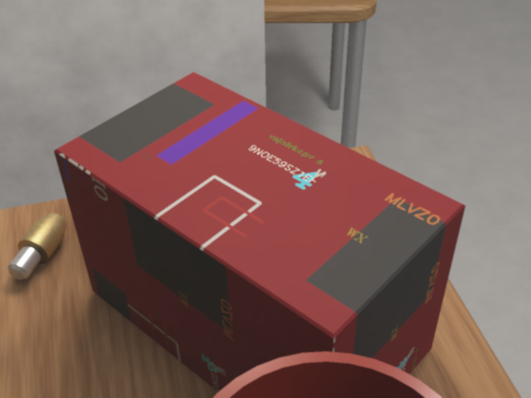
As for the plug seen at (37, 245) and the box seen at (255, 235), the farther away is the plug.
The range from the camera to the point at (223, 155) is 249 mm.
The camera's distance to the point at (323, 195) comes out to 232 mm.
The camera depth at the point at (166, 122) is 265 mm.
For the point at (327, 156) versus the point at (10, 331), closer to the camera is the point at (327, 156).
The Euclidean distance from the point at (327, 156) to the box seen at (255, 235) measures 47 mm.
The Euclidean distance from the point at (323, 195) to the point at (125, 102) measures 447 mm.
